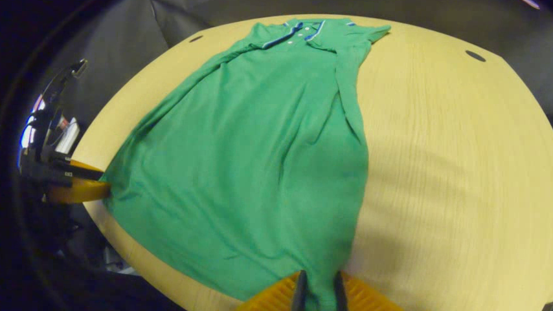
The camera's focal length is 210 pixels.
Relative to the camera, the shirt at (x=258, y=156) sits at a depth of 19.3 cm.
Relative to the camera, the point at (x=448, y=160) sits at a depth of 14.3 cm.
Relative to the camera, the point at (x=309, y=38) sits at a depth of 32.4 cm.
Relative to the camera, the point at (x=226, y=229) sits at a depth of 16.0 cm.
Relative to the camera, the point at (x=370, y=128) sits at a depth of 18.4 cm.
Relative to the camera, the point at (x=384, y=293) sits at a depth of 10.0 cm.
